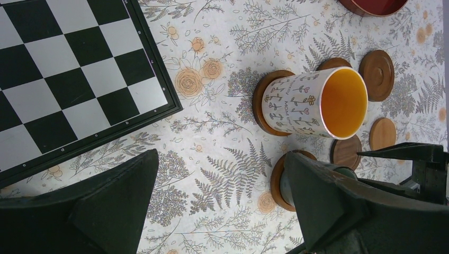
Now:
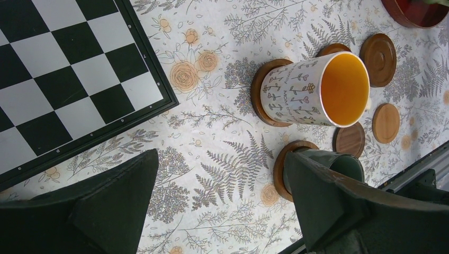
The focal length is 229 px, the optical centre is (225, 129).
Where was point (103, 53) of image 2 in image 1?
[112, 56]
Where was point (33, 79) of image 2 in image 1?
[43, 78]
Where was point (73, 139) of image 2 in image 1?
[78, 139]
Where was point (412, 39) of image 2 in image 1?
[410, 57]
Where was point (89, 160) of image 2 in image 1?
[92, 160]
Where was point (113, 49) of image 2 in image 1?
[122, 53]
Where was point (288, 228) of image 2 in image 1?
[283, 237]
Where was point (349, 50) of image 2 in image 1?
[349, 64]
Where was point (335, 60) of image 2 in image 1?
[335, 75]
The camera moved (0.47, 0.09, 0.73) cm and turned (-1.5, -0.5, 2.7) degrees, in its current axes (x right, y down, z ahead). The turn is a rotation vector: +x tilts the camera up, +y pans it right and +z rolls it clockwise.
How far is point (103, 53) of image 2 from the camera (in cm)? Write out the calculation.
Match in image 1: (112, 56)
Lens distortion: small
With the camera's turn undone = (112, 56) rotated by (1.5, 0.5, -2.7) degrees = (110, 55)
Shift in x = 110 − 103 = 7 px, too small to triangulate
Estimated depth ≈ 24.7 cm
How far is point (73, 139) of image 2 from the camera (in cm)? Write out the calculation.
Match in image 1: (78, 139)
Lens distortion: small
With the camera's turn undone = (78, 139) rotated by (1.5, 0.5, -2.7) degrees = (81, 140)
Shift in x = 81 − 73 = 8 px, too small to triangulate
Estimated depth ≈ 24.2 cm
